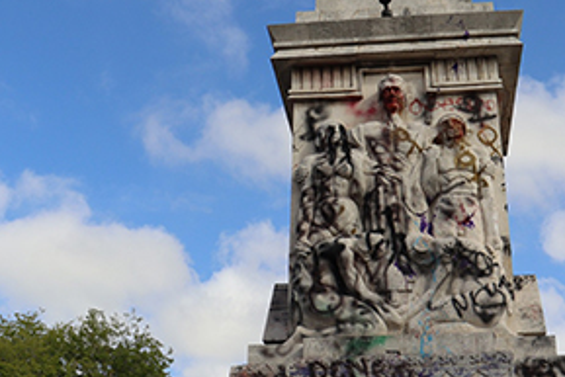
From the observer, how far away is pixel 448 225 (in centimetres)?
770

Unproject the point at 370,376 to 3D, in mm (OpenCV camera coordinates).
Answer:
(651, 1378, 7110)

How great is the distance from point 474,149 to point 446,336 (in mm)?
1701

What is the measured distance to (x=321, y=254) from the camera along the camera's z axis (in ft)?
25.1

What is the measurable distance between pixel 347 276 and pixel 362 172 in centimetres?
94

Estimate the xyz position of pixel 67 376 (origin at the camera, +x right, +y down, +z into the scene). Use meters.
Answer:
(-5.79, 5.03, 25.97)

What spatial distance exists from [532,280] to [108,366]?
20750 millimetres

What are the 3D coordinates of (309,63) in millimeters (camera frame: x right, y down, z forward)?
(251, -1143, 8589)

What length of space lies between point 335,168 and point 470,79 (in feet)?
4.89

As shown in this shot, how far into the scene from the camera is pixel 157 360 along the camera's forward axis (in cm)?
2805

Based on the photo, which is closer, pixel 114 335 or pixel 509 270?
pixel 509 270

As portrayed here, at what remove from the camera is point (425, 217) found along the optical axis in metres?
7.80

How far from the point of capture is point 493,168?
26.2 feet

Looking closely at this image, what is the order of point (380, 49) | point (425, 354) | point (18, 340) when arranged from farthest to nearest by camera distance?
point (18, 340), point (380, 49), point (425, 354)

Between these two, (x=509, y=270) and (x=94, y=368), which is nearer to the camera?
(x=509, y=270)

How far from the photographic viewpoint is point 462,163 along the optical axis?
795 centimetres

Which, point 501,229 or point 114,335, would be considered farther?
point 114,335

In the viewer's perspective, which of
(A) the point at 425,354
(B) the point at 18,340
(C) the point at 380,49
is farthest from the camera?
(B) the point at 18,340

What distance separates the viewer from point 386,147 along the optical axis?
26.6 feet

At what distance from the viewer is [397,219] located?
777cm

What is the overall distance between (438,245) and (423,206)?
0.42 m

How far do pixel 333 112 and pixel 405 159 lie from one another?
84 cm

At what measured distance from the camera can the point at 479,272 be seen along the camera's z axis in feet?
24.5
